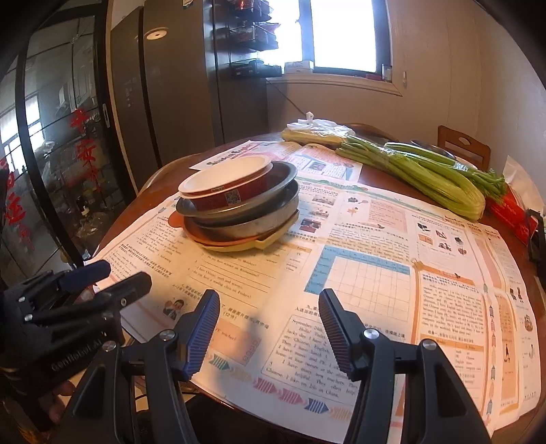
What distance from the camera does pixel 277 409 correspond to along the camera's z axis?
0.362ft

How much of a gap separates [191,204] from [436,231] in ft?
1.139

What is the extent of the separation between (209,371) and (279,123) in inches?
60.19

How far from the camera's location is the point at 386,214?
28.3cm

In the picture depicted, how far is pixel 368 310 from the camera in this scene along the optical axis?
0.547ft

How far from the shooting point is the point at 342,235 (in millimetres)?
250

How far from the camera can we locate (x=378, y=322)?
0.511 feet

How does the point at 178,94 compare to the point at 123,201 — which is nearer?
the point at 178,94

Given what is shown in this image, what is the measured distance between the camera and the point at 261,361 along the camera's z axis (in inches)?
5.52

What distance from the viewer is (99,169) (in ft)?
3.861

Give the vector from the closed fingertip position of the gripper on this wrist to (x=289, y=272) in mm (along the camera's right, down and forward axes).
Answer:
(18, -2, 80)

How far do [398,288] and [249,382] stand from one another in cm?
16.4

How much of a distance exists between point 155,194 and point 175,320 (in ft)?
0.991

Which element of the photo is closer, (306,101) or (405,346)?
(405,346)

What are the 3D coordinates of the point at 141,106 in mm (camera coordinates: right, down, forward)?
(-777, -801, 894)

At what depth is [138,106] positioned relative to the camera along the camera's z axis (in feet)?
2.959

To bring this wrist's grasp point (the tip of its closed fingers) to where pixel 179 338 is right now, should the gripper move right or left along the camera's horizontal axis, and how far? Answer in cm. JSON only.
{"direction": "left", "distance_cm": 3.9}

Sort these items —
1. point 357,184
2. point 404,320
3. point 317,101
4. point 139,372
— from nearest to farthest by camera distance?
1. point 139,372
2. point 404,320
3. point 357,184
4. point 317,101

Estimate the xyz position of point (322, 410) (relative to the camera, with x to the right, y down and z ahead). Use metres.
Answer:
(0.036, 0.119, 0.107)

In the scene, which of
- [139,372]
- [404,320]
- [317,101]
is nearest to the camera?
[139,372]

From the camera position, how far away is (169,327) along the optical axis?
0.533 feet

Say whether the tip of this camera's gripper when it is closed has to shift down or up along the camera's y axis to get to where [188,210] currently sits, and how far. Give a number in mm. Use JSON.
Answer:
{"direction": "up", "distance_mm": 67}

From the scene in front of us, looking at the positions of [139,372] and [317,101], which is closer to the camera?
[139,372]

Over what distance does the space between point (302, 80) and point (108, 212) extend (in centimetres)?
178.5

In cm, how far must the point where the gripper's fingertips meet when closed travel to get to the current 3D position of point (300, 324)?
5.4

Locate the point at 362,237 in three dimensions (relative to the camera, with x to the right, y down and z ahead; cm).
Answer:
(11.4, -0.2, 24.5)

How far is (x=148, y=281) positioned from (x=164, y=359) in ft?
0.330
